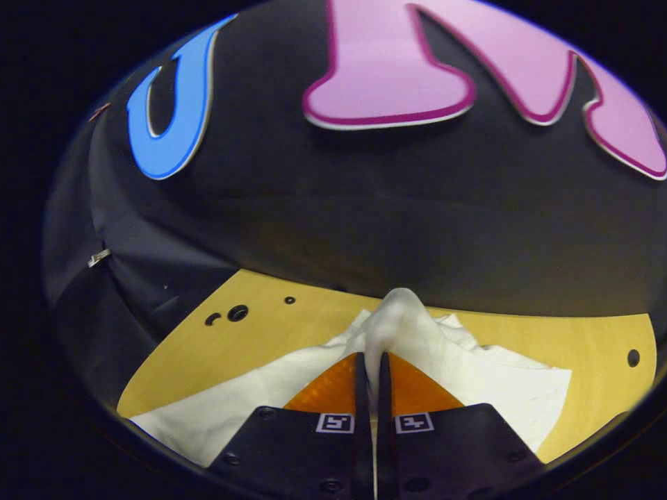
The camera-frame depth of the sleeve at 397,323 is 15.4 centimeters.
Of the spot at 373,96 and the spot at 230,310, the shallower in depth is the spot at 373,96.
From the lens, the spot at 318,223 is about 27.5 centimeters away.
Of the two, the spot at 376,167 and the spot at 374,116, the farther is the spot at 376,167.
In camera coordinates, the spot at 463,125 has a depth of 12.0 centimeters.
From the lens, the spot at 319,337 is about 36.3 centimeters away.
